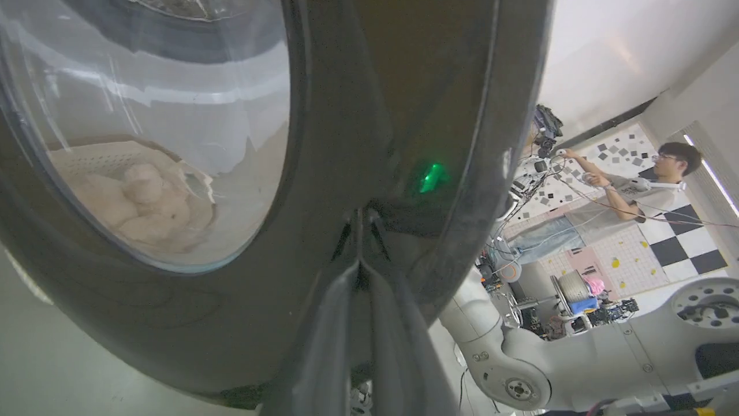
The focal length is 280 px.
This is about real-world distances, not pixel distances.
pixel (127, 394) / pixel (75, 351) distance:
10.8 centimetres
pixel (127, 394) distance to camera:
44.1 centimetres
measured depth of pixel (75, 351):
41.7 centimetres
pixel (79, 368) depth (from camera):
41.2 centimetres
